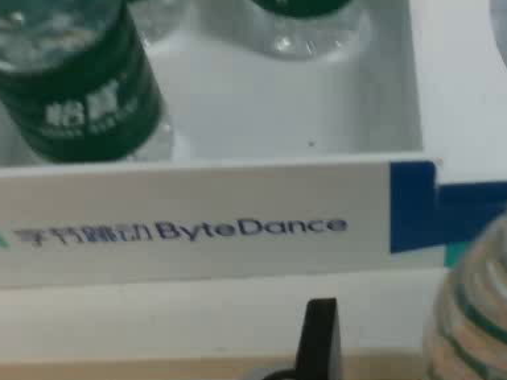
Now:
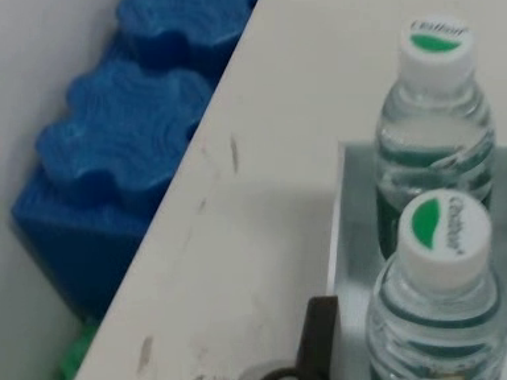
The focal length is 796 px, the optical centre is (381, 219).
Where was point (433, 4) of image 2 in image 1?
out of view
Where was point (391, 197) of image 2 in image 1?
out of view
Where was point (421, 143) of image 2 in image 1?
out of view
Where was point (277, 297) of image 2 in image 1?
out of view
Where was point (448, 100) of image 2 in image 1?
out of view
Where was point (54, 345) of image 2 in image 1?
out of view
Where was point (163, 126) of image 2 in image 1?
out of view
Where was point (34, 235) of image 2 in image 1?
out of view
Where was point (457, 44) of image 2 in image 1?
out of view
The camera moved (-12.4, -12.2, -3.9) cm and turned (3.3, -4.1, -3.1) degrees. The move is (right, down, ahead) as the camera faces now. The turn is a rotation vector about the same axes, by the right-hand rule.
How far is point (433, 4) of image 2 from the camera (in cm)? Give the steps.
Match in image 1: out of view, so can't triangulate
Estimated depth ≈ 64.6 cm
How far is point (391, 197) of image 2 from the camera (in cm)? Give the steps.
Match in image 1: out of view, so can't triangulate
Estimated depth ≈ 39.1 cm
